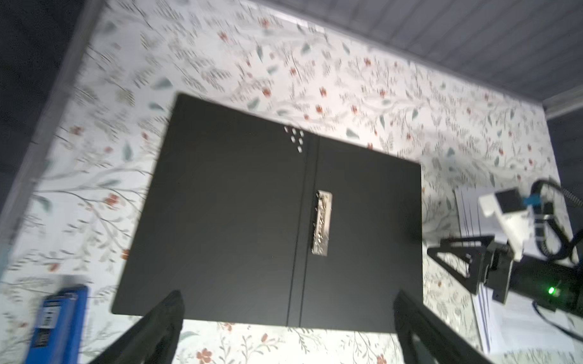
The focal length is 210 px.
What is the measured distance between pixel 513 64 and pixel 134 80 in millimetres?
875

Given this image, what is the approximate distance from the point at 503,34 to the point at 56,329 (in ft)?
3.001

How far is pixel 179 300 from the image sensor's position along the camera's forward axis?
9.1 cm

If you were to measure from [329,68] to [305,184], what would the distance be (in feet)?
0.807

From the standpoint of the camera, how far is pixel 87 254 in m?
0.275

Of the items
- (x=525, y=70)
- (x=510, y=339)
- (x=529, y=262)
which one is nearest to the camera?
(x=529, y=262)

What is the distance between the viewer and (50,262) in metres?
0.263

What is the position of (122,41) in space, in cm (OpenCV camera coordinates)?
(-27.6, -21.4, 34.2)

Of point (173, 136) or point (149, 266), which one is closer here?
point (149, 266)

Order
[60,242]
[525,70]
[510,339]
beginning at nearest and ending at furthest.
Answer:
[60,242] < [510,339] < [525,70]

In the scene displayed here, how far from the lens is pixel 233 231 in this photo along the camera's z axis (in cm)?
33.1

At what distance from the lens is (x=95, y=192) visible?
29.1cm

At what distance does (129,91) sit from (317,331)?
457 millimetres

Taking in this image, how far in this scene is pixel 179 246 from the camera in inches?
12.07

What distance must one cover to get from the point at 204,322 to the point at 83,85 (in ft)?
1.211

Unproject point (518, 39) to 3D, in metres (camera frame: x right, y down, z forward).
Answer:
(0.527, -0.311, 0.503)

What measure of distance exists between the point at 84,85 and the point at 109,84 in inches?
1.26

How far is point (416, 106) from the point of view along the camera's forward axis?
0.503m

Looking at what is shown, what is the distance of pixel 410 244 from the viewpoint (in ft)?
1.364

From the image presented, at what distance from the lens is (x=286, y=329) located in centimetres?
32.4

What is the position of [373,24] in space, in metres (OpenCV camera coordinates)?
(0.193, -0.345, 0.502)

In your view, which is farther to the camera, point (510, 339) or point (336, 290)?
point (510, 339)
